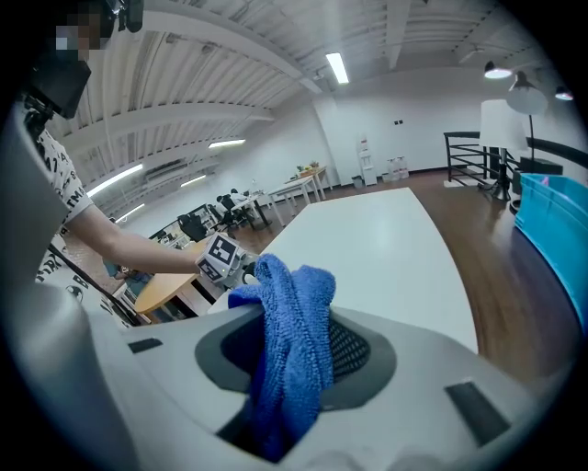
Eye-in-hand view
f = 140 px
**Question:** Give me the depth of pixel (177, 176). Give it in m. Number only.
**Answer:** 4.00

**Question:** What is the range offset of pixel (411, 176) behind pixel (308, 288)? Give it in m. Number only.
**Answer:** 2.71

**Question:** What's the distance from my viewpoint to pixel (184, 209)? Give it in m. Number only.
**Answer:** 4.66

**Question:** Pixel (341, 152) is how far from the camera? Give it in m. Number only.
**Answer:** 3.29

